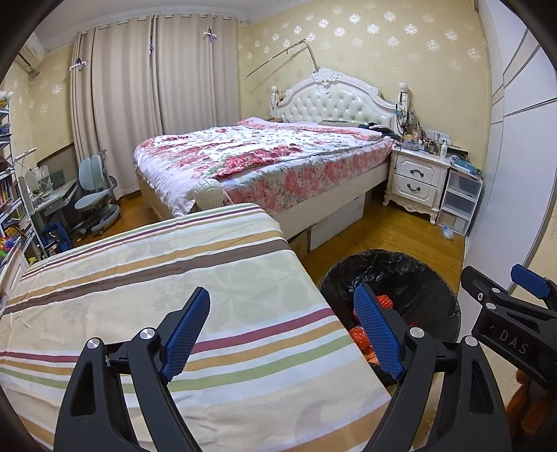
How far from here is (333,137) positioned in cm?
129.3

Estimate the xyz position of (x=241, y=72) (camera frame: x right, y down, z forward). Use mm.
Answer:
(-632, -2560, 2614)

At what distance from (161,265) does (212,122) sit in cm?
300.2

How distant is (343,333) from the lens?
0.201m

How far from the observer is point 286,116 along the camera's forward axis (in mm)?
2547

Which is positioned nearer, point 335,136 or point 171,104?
point 335,136

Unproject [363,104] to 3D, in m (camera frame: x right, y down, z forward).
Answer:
(0.842, -1.341, 1.787)

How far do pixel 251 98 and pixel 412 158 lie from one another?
2.627 metres

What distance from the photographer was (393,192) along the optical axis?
1.660 meters

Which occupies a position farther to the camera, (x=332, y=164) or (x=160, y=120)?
(x=160, y=120)

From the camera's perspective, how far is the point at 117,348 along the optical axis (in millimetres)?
62

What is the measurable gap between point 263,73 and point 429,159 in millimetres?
2623

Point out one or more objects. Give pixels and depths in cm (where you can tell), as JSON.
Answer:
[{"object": "striped cloth", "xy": [174, 278], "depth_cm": 27.1}, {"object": "bin", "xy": [418, 278], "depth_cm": 36.7}, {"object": "floral cover", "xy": [261, 156], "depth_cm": 82.3}, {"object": "desk chair", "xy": [94, 188]}]

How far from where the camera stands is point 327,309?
230 mm

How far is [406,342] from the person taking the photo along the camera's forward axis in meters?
0.065

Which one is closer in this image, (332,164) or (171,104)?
(332,164)

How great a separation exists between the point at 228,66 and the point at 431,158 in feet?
9.640

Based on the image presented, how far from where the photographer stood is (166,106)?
2.090 metres
